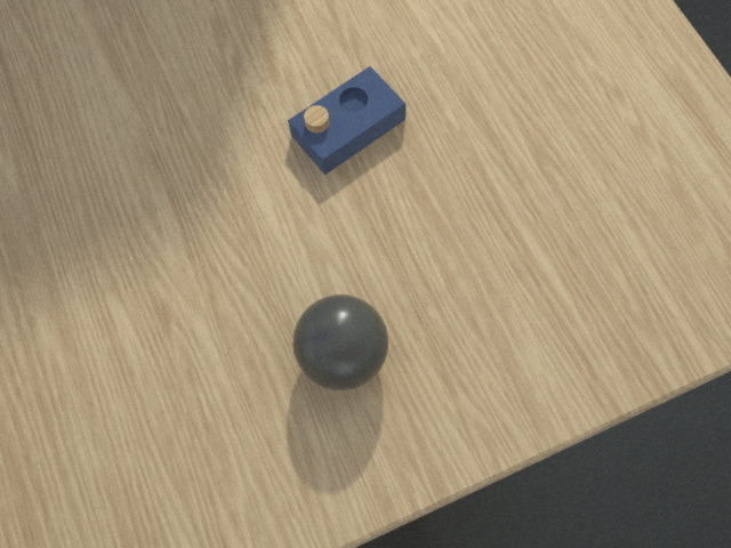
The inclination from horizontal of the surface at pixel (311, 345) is 39 degrees.
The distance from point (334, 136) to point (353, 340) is 157 mm.
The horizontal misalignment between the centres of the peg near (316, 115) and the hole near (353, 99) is 30 mm.
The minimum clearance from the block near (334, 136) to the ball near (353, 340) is 101 mm.
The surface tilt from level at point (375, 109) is 0 degrees.
